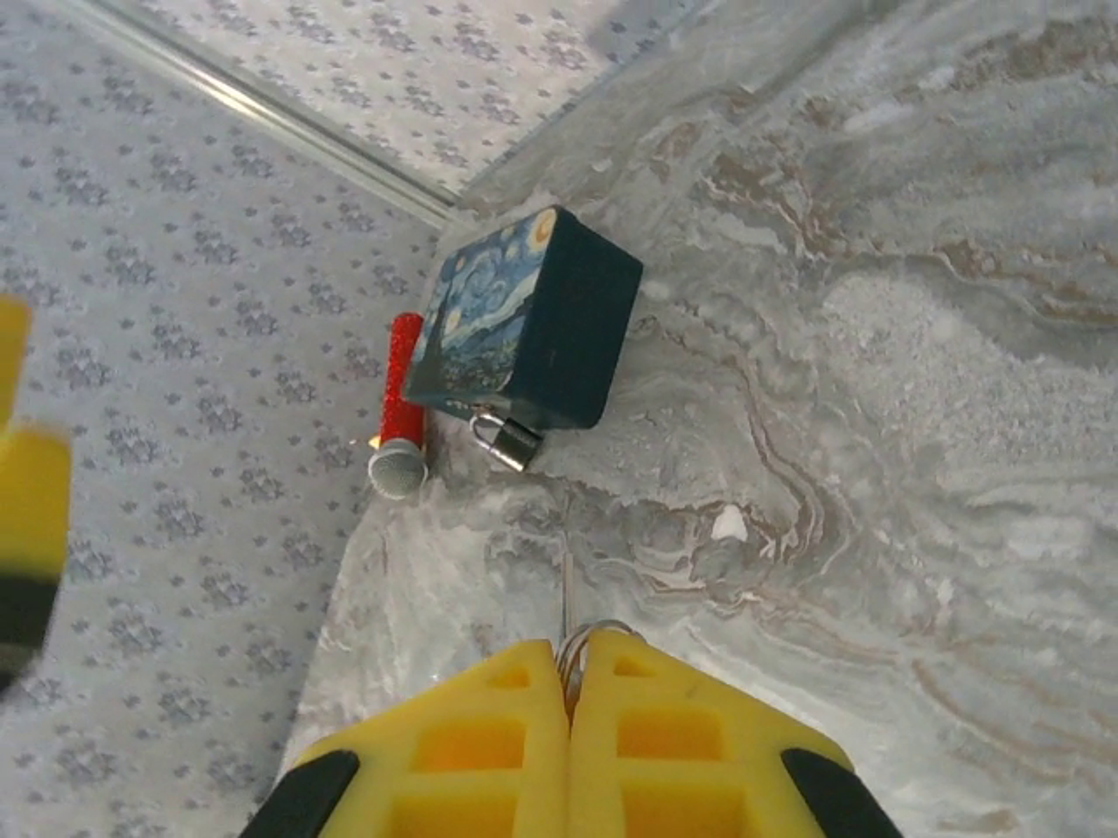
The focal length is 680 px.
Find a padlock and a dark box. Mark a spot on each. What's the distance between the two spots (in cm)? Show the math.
Padlock: pixel (514, 446), depth ≈ 48.7 cm
Dark box: pixel (526, 322), depth ≈ 41.0 cm
Gap across the image ≈ 7.8 cm
Depth gap = 48.7 - 41.0 = 7.7 cm
Total distance = √(gap across the image² + depth gap²) = √(7.8² + 7.7²) = 11.0 cm
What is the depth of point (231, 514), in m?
0.721
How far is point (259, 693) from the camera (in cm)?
71.1
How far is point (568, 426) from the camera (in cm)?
46.0
